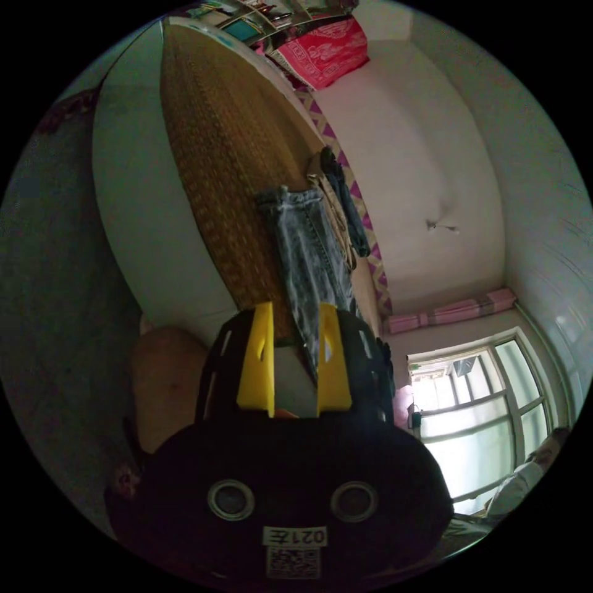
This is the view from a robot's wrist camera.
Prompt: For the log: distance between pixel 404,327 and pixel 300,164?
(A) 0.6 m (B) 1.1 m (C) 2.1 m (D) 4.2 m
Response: (C)

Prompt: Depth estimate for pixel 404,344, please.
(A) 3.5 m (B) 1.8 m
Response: (B)

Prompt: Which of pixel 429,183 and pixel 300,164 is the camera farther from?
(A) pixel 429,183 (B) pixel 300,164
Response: (A)

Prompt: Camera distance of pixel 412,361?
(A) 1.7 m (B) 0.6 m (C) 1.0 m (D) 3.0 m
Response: (A)

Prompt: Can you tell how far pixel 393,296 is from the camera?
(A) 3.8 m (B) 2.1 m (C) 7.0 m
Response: (B)

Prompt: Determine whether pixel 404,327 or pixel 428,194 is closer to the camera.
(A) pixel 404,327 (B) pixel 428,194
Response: (B)

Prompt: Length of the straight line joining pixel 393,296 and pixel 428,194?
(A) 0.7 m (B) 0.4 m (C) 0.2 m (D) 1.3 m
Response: (D)

